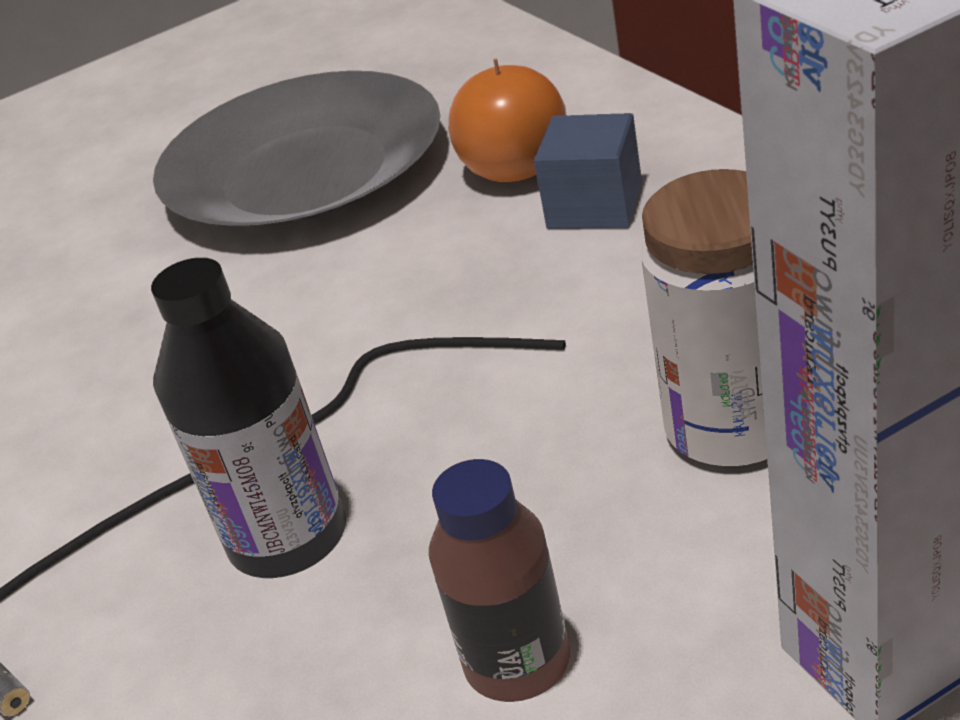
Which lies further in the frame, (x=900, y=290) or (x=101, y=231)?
(x=101, y=231)

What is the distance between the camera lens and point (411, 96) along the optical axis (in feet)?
3.050

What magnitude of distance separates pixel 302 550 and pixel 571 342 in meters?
0.191

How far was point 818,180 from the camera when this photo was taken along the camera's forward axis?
37.5cm

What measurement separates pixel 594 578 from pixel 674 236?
0.152 m

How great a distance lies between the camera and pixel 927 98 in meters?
0.346

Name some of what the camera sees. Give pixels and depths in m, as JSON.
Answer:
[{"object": "plate", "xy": [296, 148], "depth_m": 0.938}, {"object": "block", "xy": [589, 171], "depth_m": 0.774}]

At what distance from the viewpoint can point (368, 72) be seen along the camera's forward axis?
96.2cm

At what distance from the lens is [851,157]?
1.169 ft

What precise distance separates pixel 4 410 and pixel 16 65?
2.854 meters

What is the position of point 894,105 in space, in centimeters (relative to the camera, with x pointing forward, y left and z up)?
(34.2, -10.5, 6.4)

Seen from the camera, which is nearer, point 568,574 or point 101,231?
point 568,574

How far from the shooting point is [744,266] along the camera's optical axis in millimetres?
553

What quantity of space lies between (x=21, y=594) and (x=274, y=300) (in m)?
0.236

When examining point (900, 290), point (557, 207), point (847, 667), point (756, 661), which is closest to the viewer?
point (900, 290)

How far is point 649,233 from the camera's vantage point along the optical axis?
0.565 metres

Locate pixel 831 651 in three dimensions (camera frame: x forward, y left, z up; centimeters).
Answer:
(50.3, -13.1, -10.8)

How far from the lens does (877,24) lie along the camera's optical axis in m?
0.339
